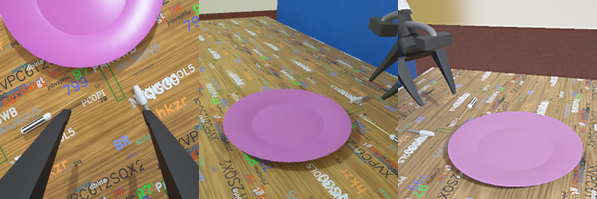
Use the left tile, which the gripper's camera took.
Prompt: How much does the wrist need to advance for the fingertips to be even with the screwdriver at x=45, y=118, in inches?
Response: 1.2 inches

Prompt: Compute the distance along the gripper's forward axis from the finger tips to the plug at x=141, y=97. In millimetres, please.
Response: 52 millimetres

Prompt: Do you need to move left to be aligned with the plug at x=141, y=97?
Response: Nope

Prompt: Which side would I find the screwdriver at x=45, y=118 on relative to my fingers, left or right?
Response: Left

